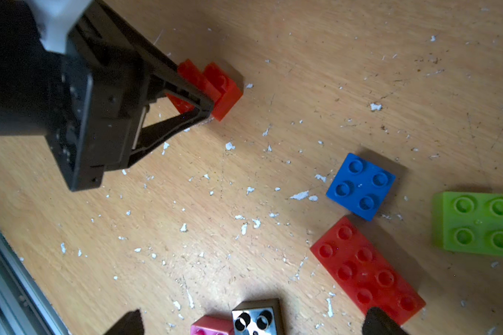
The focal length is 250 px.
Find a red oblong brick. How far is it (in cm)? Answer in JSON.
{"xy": [366, 268], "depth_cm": 15.2}
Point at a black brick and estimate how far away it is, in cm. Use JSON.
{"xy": [258, 334], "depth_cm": 16.9}
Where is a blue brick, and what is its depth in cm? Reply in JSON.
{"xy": [361, 185], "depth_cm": 15.9}
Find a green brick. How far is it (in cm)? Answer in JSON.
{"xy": [476, 223], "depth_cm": 13.7}
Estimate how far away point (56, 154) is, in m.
0.130
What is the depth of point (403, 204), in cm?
16.8
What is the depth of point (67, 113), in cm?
11.5
